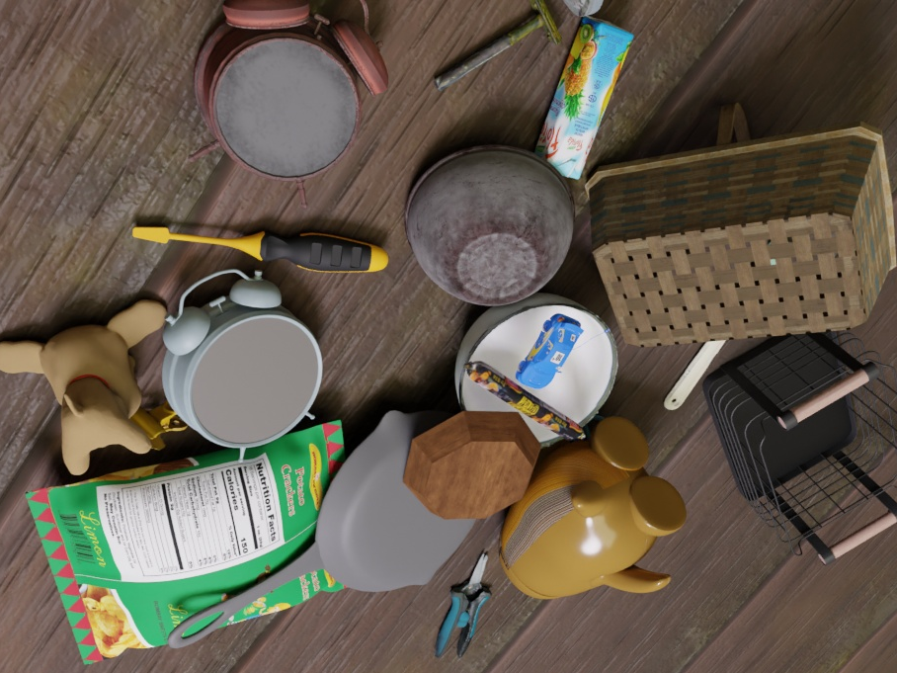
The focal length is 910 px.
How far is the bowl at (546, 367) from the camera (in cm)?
84.2
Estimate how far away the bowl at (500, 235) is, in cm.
74.8
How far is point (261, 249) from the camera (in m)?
0.709
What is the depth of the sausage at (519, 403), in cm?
80.5
